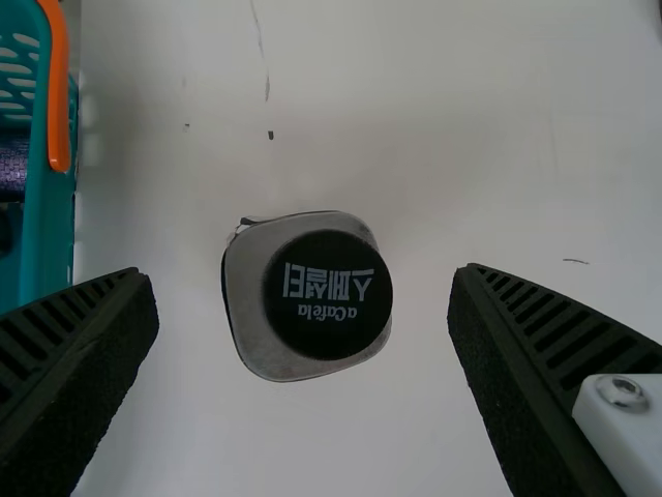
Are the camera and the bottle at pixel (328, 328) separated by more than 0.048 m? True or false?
true
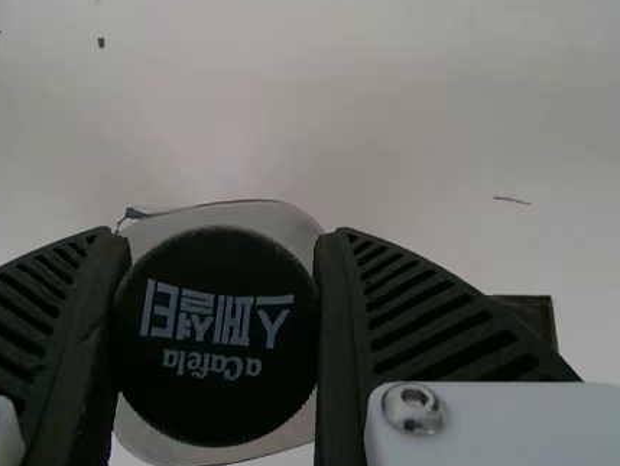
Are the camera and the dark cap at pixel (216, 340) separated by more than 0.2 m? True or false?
false
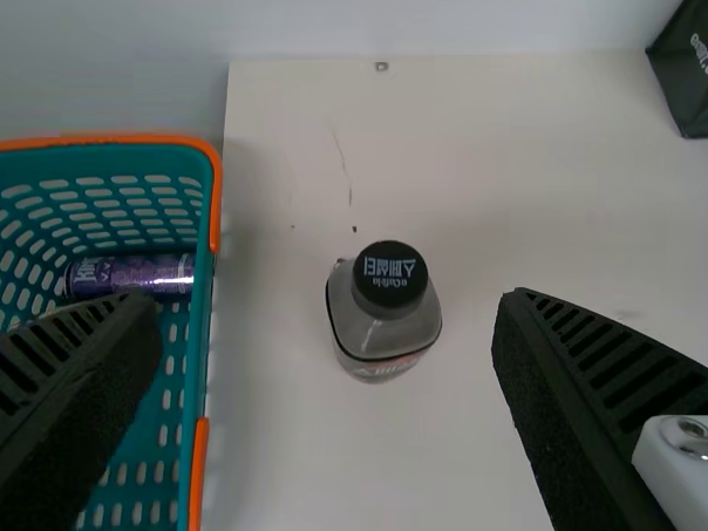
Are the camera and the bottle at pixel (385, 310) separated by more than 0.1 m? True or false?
true
